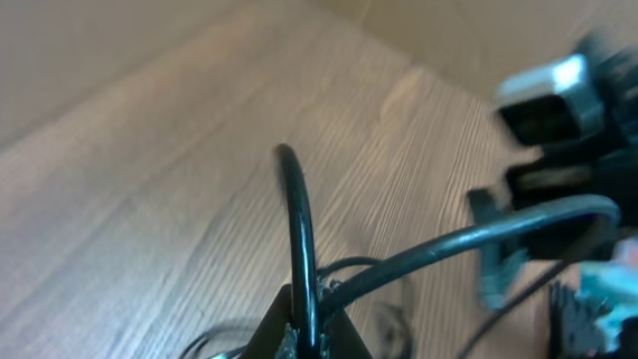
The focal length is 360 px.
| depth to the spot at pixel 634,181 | 206mm |
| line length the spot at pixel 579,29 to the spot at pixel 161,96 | 765mm |
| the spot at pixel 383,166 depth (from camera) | 620mm |
